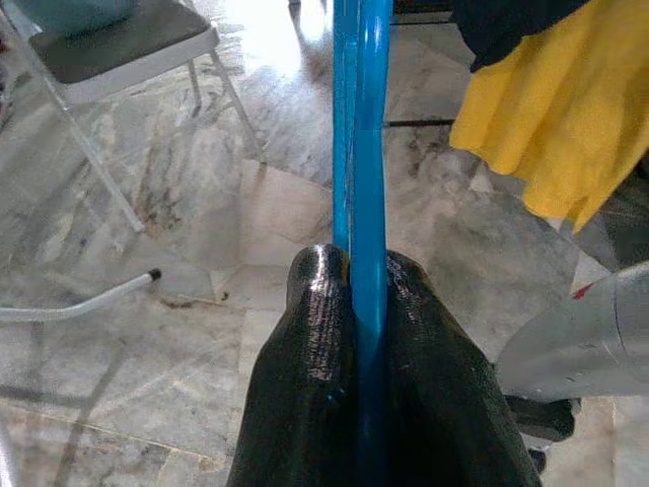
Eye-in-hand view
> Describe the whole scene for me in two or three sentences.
The camera looks down past two dark gripper fingers at a shiny, marble-like tiled floor. A metal-framed chair with a dark seat stands at the upper left, and part of a metal tube with a dark tip comes in from the left edge. Fabric hangs at the upper right, with a rounded grey object below it at the right edge.
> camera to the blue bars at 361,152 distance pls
Approximately 7.9 centimetres
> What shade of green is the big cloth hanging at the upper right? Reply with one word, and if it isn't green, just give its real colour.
Yellow
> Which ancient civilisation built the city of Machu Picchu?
Machu Picchu was built by the Inca in the 15th century, so it isn't truly ancient.
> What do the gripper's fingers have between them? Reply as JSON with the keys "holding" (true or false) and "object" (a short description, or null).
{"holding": true, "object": "long, shiny blue strips or bars"}
